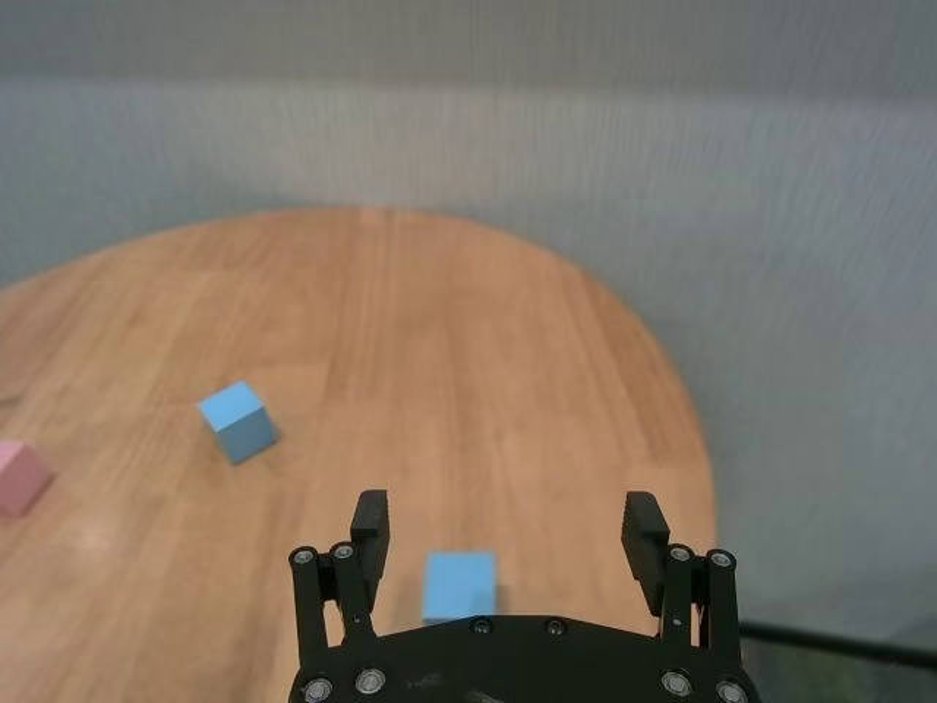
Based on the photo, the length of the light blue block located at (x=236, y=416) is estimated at 4 cm.
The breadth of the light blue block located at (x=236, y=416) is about 3 cm.
